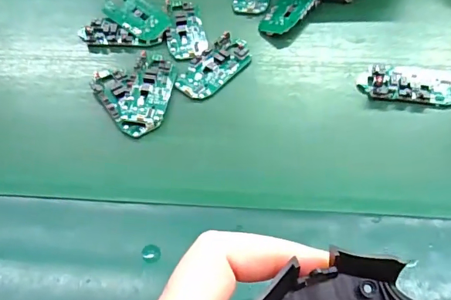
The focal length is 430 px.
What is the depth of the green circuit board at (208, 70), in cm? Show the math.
Edge pixels: (184, 94), (245, 41)
Real span ≈ 8.8 cm
Span in the image = √((245 - 184)² + (94 - 41)²) = 81 px
Depth = focal length · real span / span in the image = 430 · 8.8 / 81 = 46.7 cm
